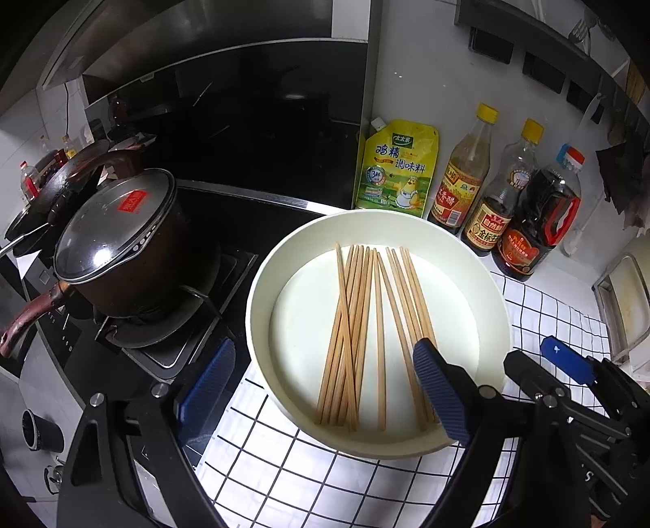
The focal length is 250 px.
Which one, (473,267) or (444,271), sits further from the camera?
(444,271)

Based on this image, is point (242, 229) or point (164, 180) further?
point (242, 229)

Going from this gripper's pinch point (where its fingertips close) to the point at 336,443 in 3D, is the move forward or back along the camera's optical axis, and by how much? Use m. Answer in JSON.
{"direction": "forward", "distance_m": 0.031}

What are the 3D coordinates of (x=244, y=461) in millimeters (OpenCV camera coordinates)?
(-84, 198, 196)

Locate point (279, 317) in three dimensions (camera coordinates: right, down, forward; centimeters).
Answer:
(-5.2, 5.1, 28.2)

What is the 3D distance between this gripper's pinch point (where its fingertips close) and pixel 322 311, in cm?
15.9

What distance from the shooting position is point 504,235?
1.142ft

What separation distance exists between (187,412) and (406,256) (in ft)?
1.075

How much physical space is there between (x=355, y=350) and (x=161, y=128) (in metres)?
0.591

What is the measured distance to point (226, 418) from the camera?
0.738 feet

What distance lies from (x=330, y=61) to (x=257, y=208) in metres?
0.288

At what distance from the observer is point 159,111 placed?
362 mm

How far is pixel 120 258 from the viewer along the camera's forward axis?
6.65 inches

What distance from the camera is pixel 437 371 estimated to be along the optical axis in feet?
0.287

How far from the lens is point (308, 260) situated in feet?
1.074

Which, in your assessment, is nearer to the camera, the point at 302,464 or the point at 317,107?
the point at 302,464

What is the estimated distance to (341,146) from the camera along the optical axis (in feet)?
1.100

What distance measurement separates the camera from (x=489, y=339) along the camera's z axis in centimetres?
24.4

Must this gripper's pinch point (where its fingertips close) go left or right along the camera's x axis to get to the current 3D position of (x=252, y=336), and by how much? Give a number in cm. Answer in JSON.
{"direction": "left", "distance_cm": 6.4}

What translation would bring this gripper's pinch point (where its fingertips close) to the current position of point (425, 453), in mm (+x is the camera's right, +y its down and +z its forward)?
(80, 109, 17)

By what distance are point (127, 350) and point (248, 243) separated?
0.254 m

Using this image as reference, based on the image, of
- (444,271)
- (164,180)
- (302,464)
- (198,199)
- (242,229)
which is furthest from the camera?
(198,199)

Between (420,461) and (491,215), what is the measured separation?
13.97 inches

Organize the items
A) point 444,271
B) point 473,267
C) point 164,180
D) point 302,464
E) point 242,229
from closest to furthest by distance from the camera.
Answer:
point 302,464, point 164,180, point 473,267, point 444,271, point 242,229

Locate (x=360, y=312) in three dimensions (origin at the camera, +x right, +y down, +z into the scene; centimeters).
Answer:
(4.2, 4.6, 28.5)

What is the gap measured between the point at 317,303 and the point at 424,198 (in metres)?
0.270

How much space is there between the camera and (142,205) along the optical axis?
195 millimetres
